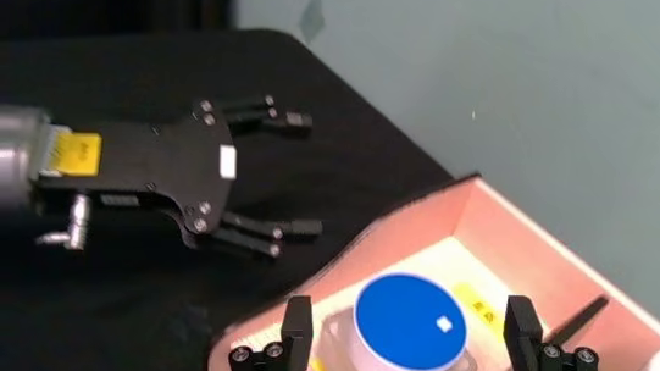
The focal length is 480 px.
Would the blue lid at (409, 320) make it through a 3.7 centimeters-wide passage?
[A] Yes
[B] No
B
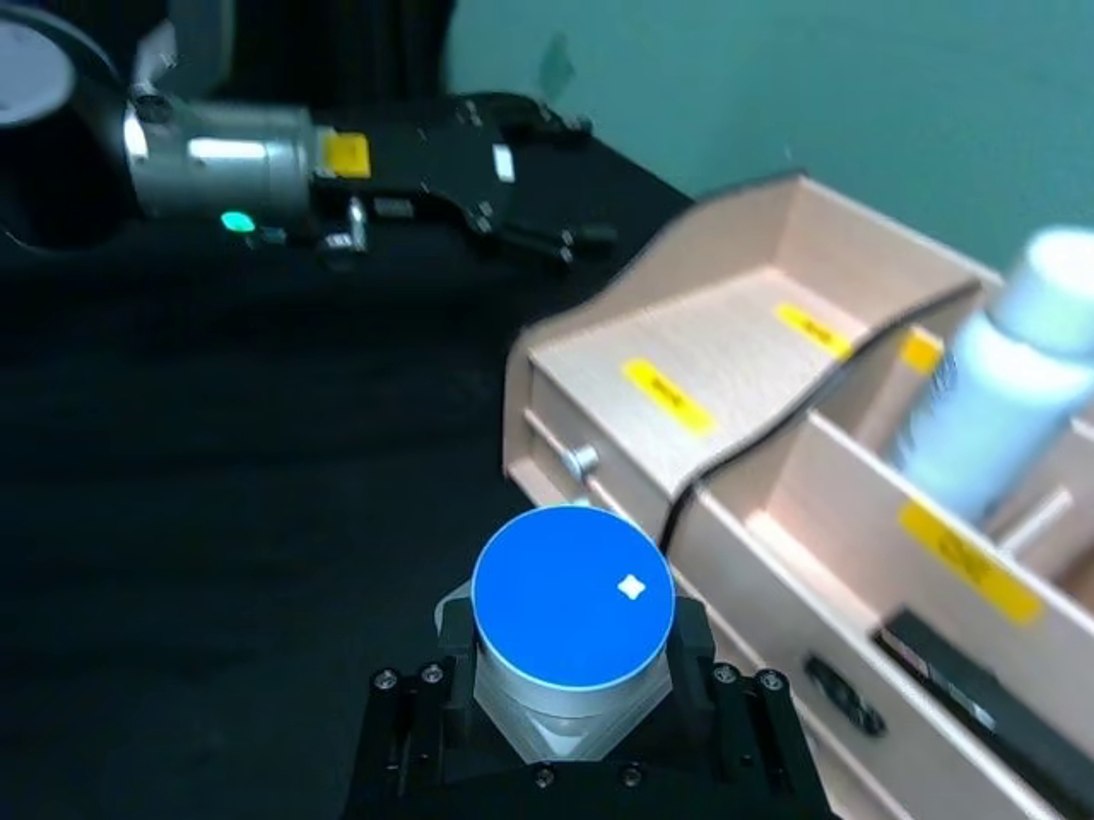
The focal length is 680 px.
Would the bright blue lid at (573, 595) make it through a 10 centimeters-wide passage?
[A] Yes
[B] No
A
